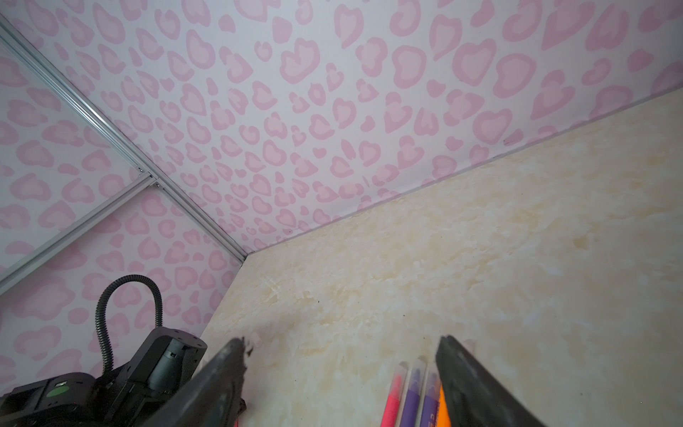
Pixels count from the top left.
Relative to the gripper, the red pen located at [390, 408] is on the right.
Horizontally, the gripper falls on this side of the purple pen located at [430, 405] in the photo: left
